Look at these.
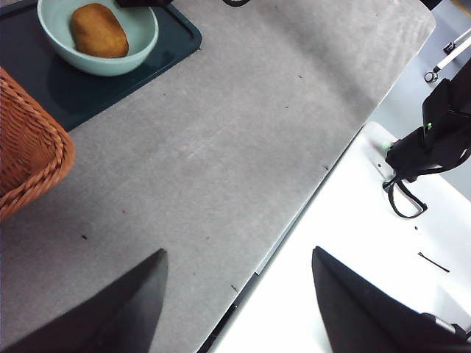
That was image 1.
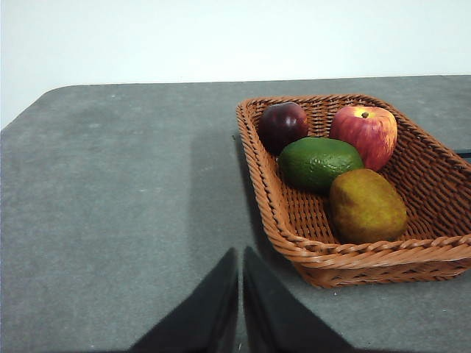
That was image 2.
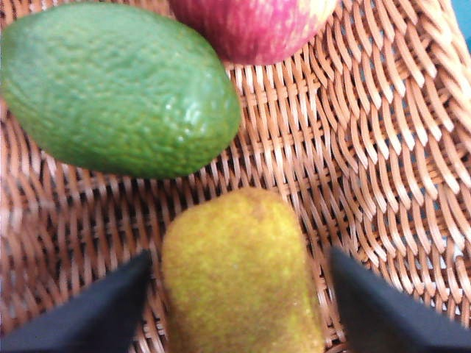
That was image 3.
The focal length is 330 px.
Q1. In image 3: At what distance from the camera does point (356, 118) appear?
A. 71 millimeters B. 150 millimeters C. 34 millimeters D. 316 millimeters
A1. B

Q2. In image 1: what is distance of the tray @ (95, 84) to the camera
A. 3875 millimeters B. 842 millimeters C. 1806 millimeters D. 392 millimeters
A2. D

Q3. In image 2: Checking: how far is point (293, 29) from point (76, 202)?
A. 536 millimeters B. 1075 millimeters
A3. A

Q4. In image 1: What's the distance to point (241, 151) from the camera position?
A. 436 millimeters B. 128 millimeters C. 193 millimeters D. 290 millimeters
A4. A

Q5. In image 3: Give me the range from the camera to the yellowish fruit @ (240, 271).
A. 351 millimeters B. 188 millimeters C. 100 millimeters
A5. C

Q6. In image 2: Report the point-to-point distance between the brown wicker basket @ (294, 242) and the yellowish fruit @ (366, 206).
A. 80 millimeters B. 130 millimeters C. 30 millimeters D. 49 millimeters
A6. A

